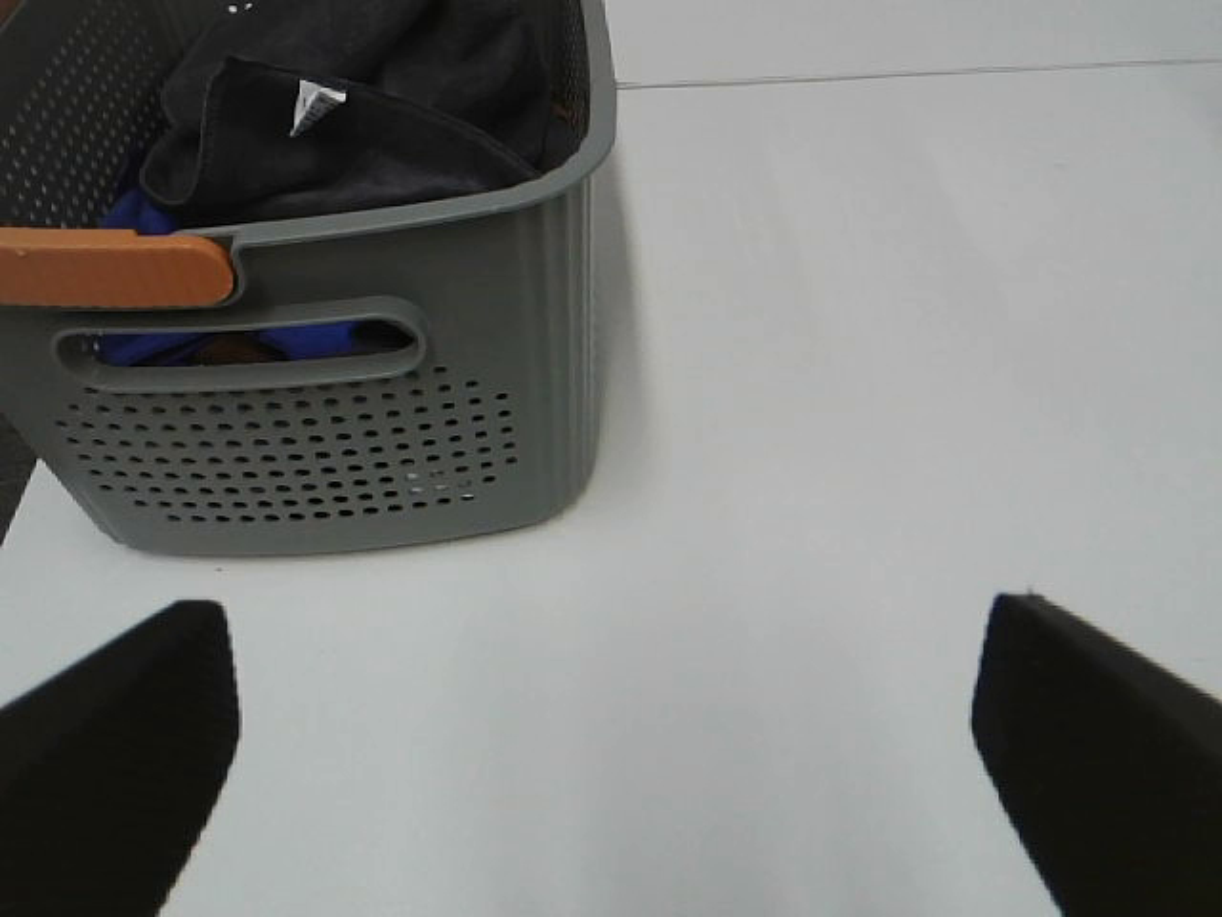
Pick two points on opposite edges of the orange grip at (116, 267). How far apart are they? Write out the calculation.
True size ≈ 2.5 cm
Opposite edges: (116, 311), (117, 230)
Size in pixels = √((117 − 116)² + (311 − 230)²) = 81 px
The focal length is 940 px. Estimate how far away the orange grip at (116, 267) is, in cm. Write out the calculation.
Distance from the camera = focal length × true size / size in pixels = 940 × 2.5 / 81 = 29.0 cm
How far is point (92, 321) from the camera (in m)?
0.302
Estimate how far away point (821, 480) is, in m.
0.450
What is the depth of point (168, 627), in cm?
10.5
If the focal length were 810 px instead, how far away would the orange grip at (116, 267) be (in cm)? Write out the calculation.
Distance from the camera = focal length × true size / size in pixels = 810 × 2.5 / 81 = 25.0 cm
